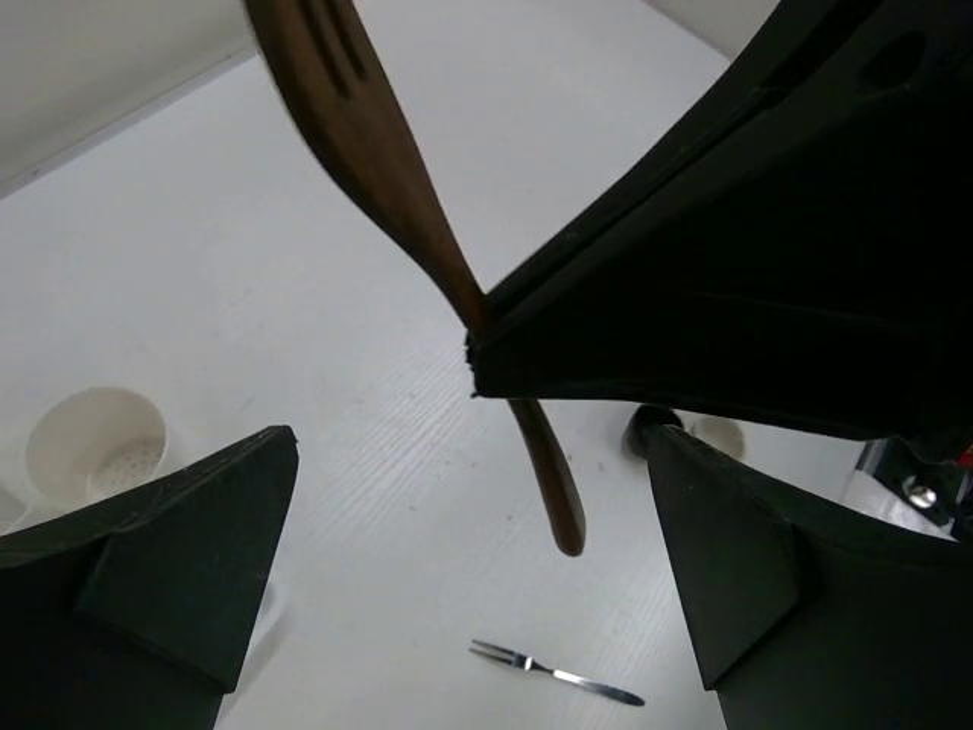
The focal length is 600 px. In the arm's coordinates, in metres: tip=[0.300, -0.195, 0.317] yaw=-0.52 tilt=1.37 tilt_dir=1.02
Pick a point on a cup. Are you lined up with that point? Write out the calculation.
Cup: at (99, 444)
Spot straight below the gripper: (467, 438)
Offset right in the image: about -0.209 m
Offset up in the image: about 0.084 m
Image right, in the arm's axes = (cos(yaw), sin(yaw)) = (cos(-0.52), sin(-0.52)) = (0.868, -0.497)
Image up, in the arm's axes = (-sin(yaw), cos(yaw)) = (0.497, 0.868)
Move = offset right * image right + offset up * image up = -0.209 * (0.868, -0.497) + 0.084 * (0.497, 0.868) = (-0.140, 0.177) m
New position = tip + move = (0.300, -0.195) + (-0.140, 0.177) = (0.160, -0.018) m
Distance to move = sqrt((-0.140)^2 + 0.177^2) = 0.226 m
Lined up (within 0.02 m)? 0.226 >= 0.02, so no
